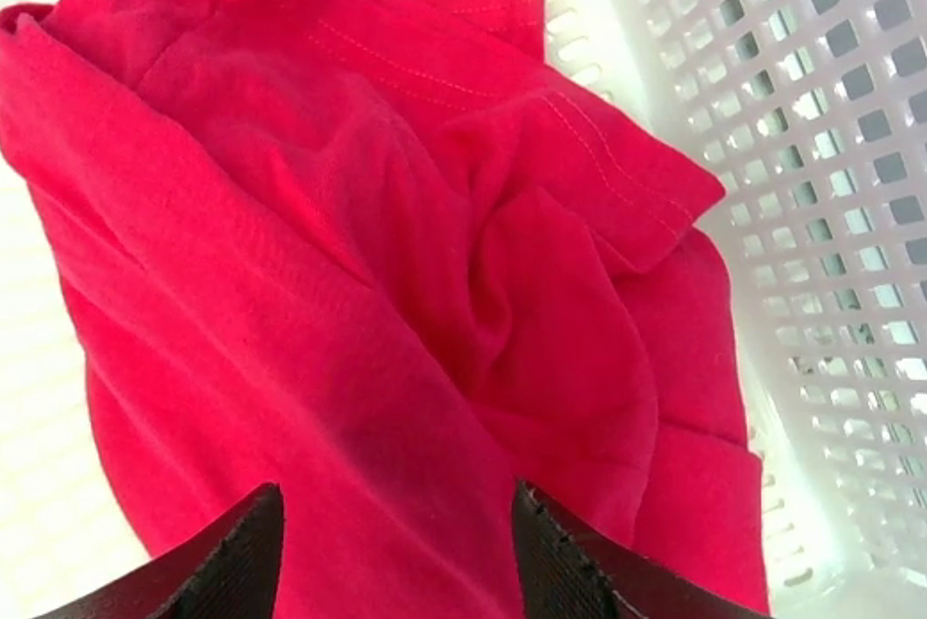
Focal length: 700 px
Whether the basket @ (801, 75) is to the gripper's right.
Yes.

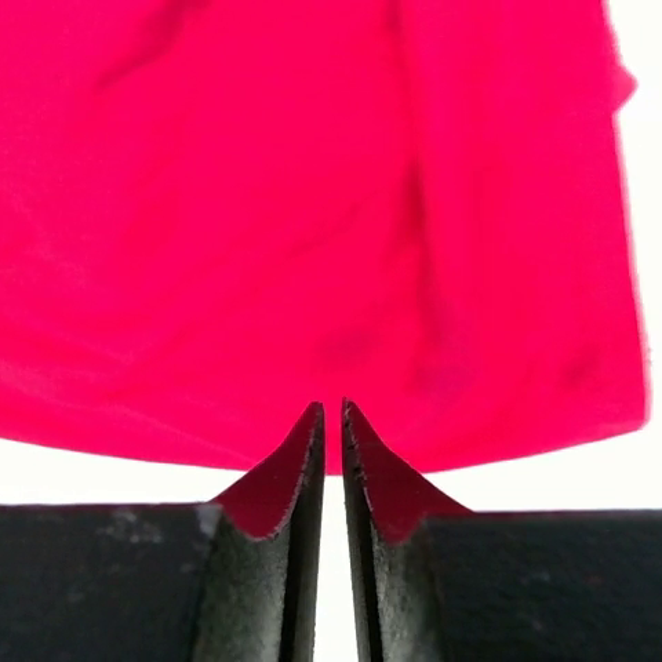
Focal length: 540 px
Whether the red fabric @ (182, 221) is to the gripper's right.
No.

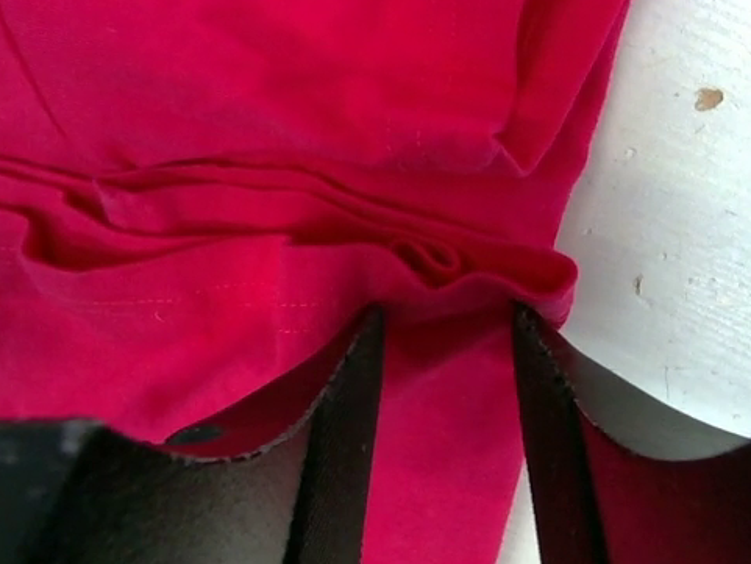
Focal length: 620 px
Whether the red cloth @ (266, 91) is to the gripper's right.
No.

